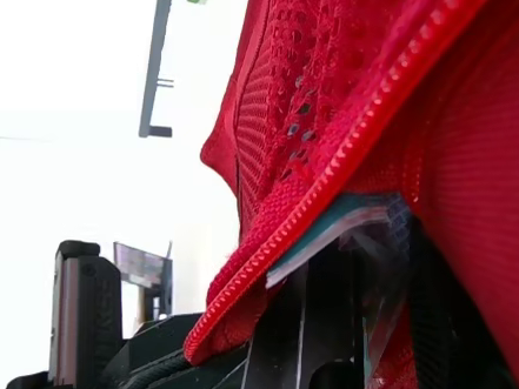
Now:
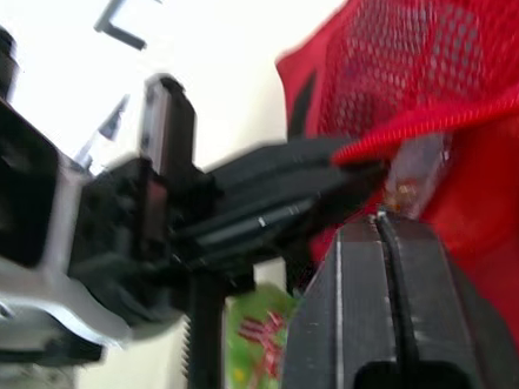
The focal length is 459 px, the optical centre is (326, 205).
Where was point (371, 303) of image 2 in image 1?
moved
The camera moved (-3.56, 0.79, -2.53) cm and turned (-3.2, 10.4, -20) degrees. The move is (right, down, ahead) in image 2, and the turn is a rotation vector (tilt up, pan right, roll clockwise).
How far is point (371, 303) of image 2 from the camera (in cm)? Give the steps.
In image 1: it moved, so can't triangulate
Depth by eye ≈ 6.3 cm
